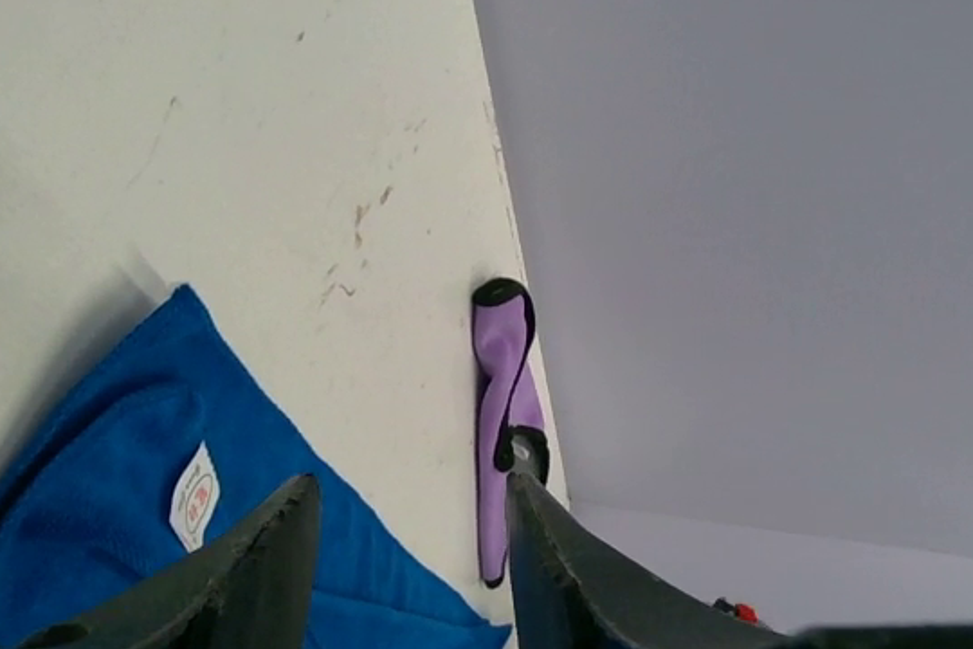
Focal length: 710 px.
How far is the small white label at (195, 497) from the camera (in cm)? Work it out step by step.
Real size ≈ 3.1 cm
Edge pixels: (180, 538), (210, 457)
Size in pixels = √((210 − 180)² + (538 − 457)²) = 86 px
Distance from the camera = focal length × real size / size in pixels = 710 × 3.1 / 86 = 25.6 cm
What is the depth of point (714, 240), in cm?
63.4
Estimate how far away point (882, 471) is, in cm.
85.2
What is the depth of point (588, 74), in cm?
53.8
